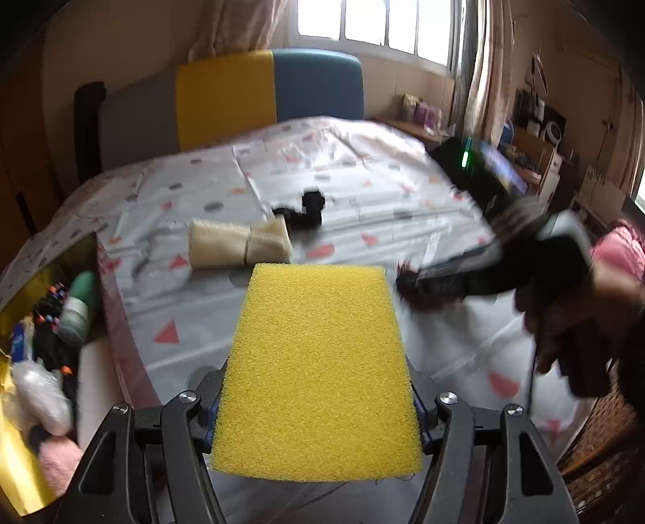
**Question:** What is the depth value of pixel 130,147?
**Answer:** About 25.3 in.

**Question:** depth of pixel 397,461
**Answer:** About 2.4 in.

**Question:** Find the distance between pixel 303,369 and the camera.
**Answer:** About 3.6 in.

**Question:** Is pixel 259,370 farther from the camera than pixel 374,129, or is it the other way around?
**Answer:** Pixel 374,129.

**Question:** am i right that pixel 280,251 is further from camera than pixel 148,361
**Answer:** Yes.

